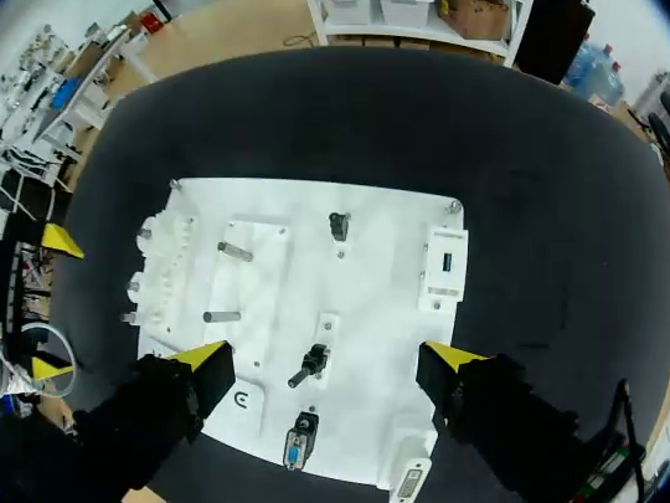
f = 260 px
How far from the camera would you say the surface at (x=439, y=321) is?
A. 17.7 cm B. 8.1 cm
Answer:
A.
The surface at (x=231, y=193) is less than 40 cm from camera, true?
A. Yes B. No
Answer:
A.
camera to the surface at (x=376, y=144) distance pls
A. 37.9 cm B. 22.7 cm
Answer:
B.
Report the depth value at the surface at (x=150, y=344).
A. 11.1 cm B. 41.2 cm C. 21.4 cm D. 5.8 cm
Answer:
C.
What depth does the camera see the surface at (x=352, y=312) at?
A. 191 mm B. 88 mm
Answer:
A.
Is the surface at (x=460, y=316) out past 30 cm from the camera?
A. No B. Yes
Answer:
A.
